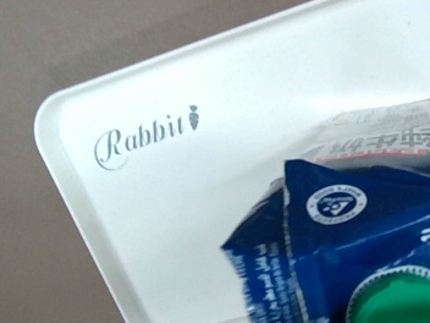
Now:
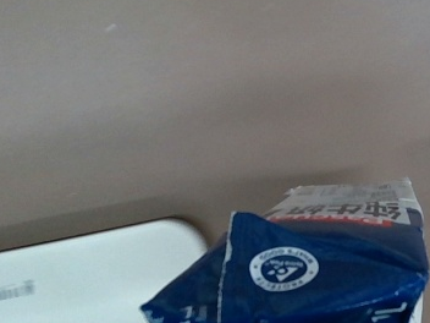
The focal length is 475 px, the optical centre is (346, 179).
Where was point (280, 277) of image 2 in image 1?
moved
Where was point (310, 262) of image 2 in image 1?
moved
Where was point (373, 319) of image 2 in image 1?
moved
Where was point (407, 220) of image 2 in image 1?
moved
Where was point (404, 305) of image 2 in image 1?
moved
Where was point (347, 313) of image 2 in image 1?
moved
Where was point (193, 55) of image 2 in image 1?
out of view
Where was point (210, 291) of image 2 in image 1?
on the gripper
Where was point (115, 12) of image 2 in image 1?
out of view
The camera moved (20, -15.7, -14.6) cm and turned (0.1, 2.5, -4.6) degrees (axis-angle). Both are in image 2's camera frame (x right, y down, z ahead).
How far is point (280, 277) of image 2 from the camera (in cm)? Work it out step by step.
Same point in image 1: it moved, so can't triangulate
Depth by eye ~ 13.0 cm
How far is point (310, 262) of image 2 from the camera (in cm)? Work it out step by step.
Same point in image 1: it moved, so can't triangulate
Depth by eye ~ 13.7 cm
